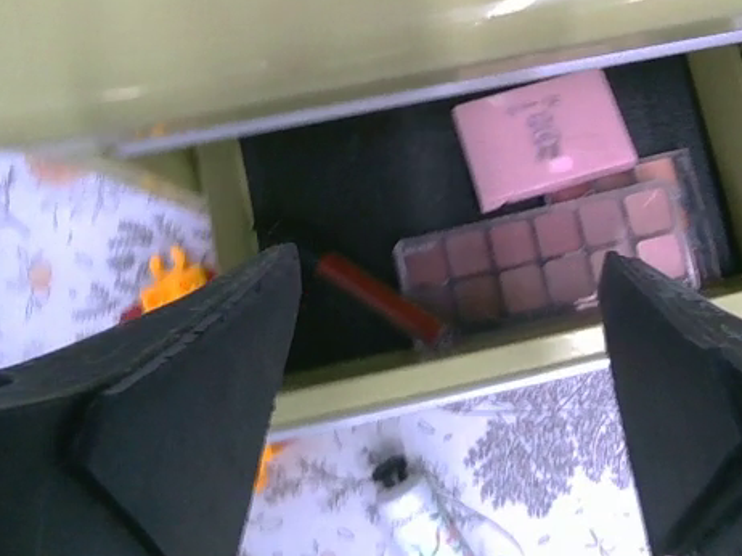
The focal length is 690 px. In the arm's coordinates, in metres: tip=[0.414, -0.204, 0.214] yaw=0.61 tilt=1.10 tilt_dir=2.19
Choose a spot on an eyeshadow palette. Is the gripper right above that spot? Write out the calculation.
Eyeshadow palette: pixel (498, 270)
Spot straight below the gripper: (455, 310)
Error right in the image ≈ 0.020 m
Error up in the image ≈ 0.018 m
Image right, in the arm's axes = (cos(yaw), sin(yaw)) = (cos(0.61), sin(0.61)) = (0.820, 0.573)
Image up, in the arm's axes = (-sin(yaw), cos(yaw)) = (-0.573, 0.820)
Move = error right × image right + error up × image up = 0.020 × (0.820, 0.573) + 0.018 × (-0.573, 0.820) = (0.006, 0.026) m
New position = tip + move = (0.414, -0.204) + (0.006, 0.026) = (0.420, -0.178) m
Length of the move = √(0.006² + 0.026²) = 0.027 m
Lined up (within 0.02 m)? 0.027 ≥ 0.02, so no
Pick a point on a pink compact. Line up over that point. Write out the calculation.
Pink compact: pixel (546, 142)
Spot straight below the gripper: (455, 310)
Error right in the image ≈ 0.043 m
Error up in the image ≈ 0.076 m
Image right, in the arm's axes = (cos(yaw), sin(yaw)) = (cos(0.61), sin(0.61)) = (0.820, 0.573)
Image up, in the arm's axes = (-sin(yaw), cos(yaw)) = (-0.573, 0.820)
Move = error right × image right + error up × image up = 0.043 × (0.820, 0.573) + 0.076 × (-0.573, 0.820) = (-0.008, 0.087) m
New position = tip + move = (0.414, -0.204) + (-0.008, 0.087) = (0.406, -0.117) m
Length of the move = √((-0.008)² + 0.087²) = 0.087 m
Lined up before moving (within 0.02 m)? 0.087 ≥ 0.02, so no
